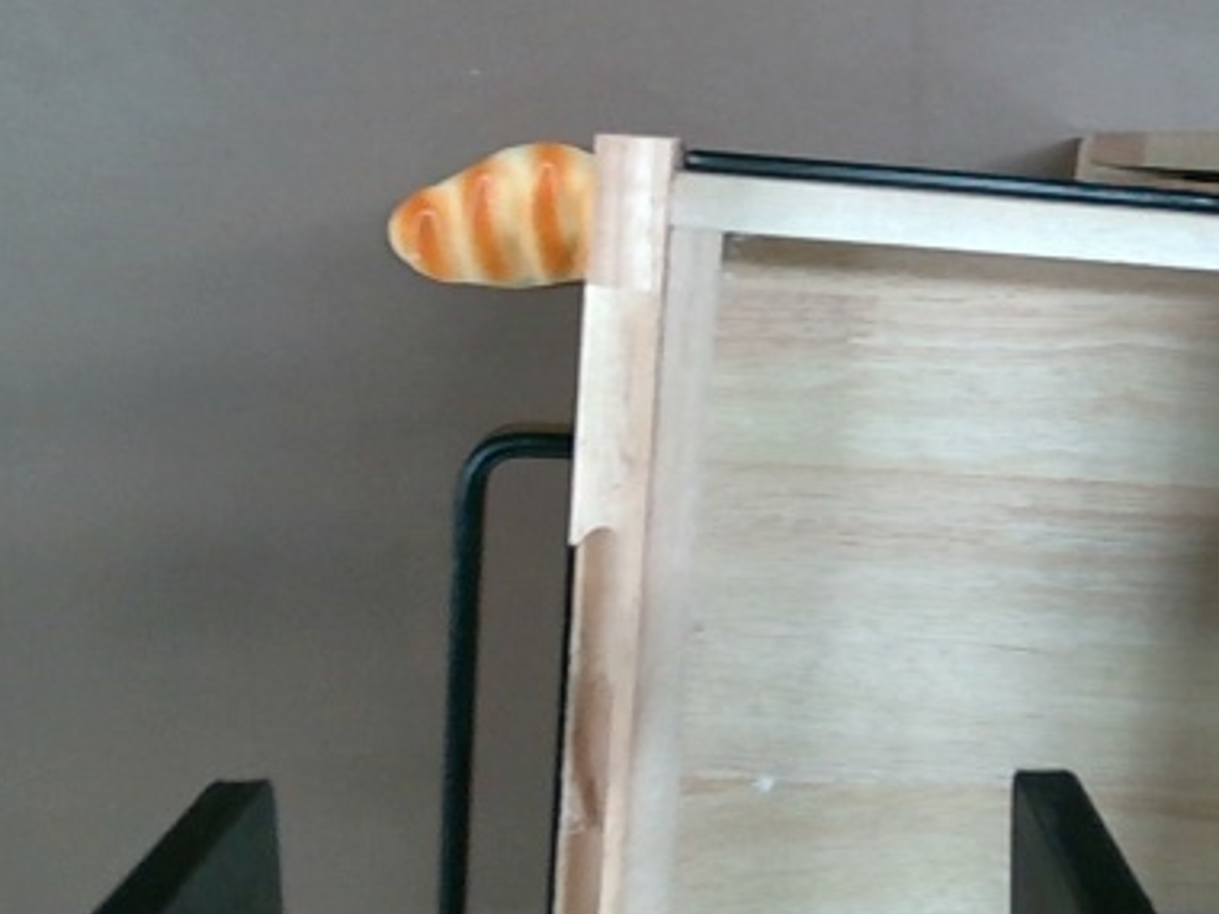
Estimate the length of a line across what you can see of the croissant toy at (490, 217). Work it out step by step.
Actual size ≈ 5.5 cm
Edges: (490, 158), (490, 283)
Size in pixels = 283 - 158 = 125 px
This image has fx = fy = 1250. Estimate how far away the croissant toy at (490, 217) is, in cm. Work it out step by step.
Distance = focal length × actual size / size in pixels = 1250 × 5.5 / 125 = 55.0 cm
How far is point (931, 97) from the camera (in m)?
0.576
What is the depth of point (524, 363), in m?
0.586
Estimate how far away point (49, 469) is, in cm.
58.5
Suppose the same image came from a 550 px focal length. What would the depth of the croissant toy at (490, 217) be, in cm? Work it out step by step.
Distance = focal length × actual size / size in pixels = 550 × 5.5 / 125 = 24.2 cm
